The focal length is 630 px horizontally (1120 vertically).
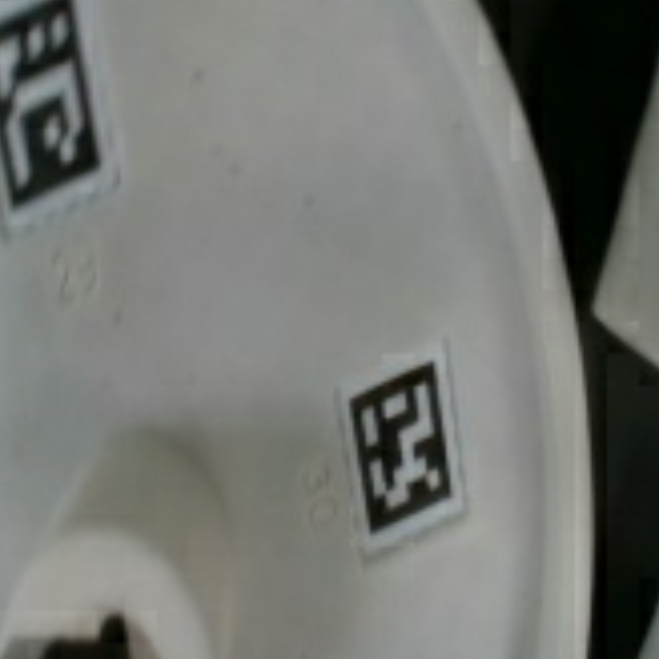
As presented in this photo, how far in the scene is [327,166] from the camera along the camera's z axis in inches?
5.36

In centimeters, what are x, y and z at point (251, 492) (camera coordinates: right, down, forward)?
(-1.8, 2.1, 14.8)

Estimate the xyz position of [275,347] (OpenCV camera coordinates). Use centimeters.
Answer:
(-1.2, 0.2, 14.3)

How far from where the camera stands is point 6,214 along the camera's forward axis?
137mm

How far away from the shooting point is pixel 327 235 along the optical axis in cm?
13.9

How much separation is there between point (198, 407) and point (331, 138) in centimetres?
4.5

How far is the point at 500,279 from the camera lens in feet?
0.459

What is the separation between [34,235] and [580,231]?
0.119 m

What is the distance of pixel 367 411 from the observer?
0.145m

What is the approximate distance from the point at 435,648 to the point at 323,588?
2.9 cm

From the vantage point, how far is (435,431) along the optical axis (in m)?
0.146

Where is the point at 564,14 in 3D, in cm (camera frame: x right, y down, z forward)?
(5.0, -3.8, 13.4)

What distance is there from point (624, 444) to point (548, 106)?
1.96 inches

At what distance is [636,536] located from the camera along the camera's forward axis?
0.501 feet

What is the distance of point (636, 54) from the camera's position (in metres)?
0.135

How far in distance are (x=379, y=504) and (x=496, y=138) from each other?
54 mm

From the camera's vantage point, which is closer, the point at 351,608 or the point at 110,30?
the point at 110,30

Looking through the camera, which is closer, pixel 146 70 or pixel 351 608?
pixel 146 70

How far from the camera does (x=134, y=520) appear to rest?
0.407 feet

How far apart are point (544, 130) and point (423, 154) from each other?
0.027 metres
